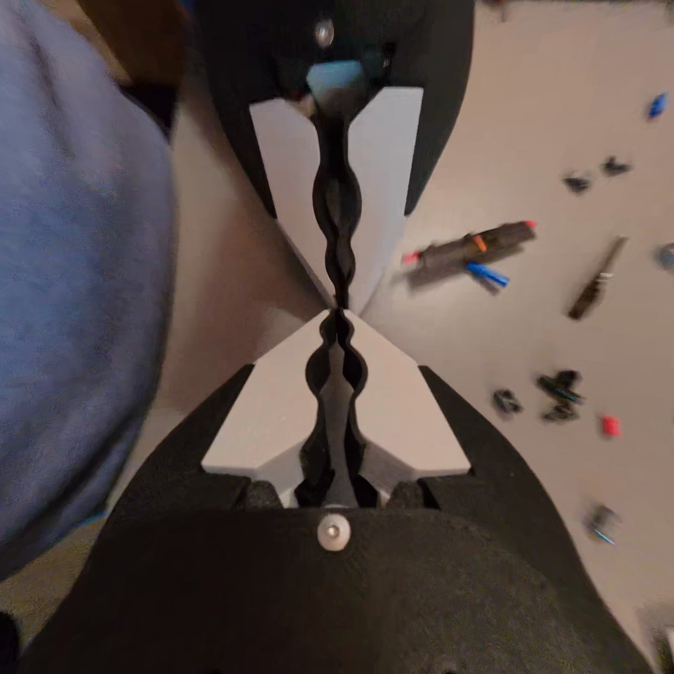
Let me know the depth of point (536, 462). 6.0 in, roughly.
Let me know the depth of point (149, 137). 6.7 in, roughly.
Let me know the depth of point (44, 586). 8.6 in, roughly.
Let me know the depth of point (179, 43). 18.2 in, roughly.
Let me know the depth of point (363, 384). 3.5 in, roughly.
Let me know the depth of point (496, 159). 7.2 in, roughly.
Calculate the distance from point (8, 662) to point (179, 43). It's about 28.5 in.
